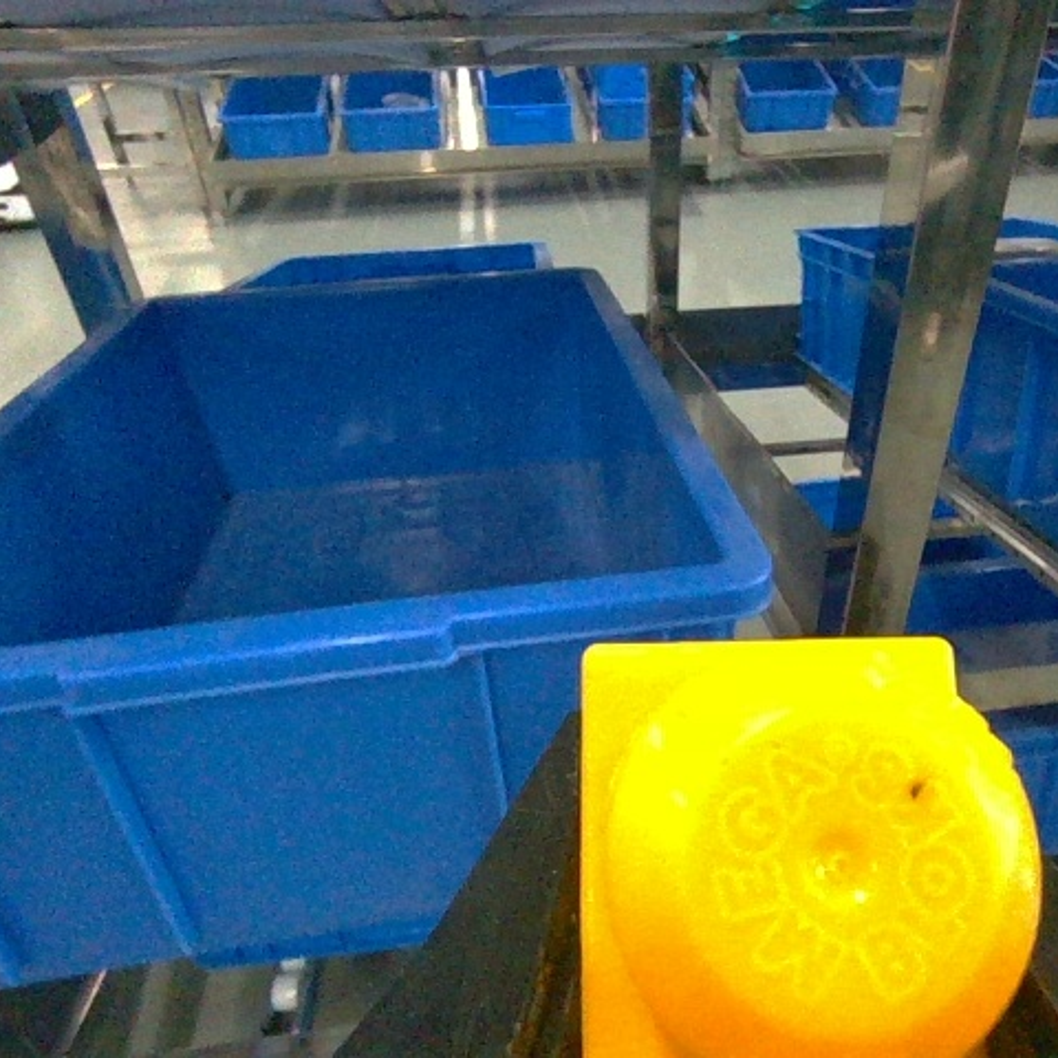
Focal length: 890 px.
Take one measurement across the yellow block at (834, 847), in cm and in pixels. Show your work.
True size ≈ 3.5 cm
Edge pixels: (583, 847), (1039, 847)
Apparent size = 1039 − 583 = 456 px
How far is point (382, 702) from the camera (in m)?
0.308
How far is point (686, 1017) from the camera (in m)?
0.063
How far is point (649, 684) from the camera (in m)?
0.077
